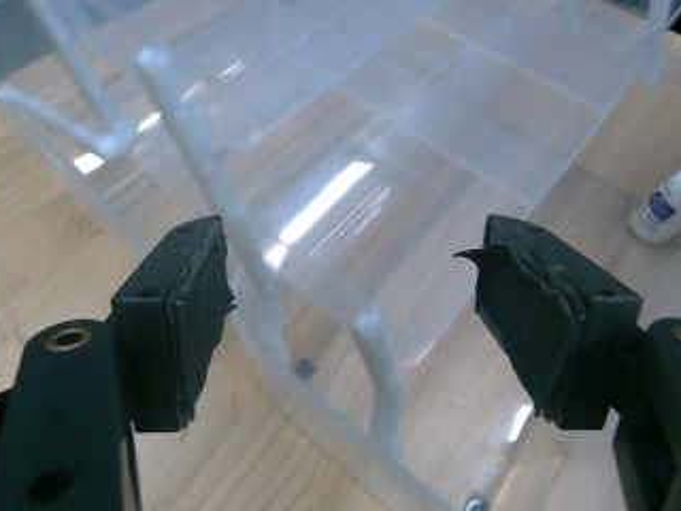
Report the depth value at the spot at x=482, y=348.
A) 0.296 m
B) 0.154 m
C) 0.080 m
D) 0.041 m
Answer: A
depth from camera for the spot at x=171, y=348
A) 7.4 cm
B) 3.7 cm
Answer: A
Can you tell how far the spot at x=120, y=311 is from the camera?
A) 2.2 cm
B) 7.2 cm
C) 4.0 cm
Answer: B
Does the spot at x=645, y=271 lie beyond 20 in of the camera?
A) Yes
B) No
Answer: B
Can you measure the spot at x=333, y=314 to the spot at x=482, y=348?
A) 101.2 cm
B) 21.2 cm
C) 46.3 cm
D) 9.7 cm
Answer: D
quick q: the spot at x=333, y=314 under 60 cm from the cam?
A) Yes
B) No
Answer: A
